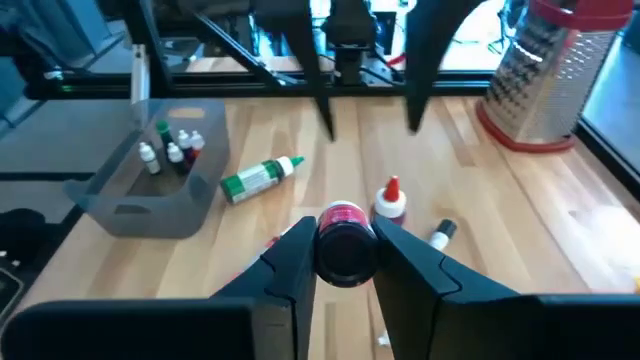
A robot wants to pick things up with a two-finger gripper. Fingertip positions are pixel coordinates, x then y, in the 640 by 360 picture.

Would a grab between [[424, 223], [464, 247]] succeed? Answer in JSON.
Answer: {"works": true}

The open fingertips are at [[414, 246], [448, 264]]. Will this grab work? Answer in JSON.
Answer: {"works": false, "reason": "misses"}

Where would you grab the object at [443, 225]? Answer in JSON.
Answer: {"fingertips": [[426, 228], [459, 245]]}

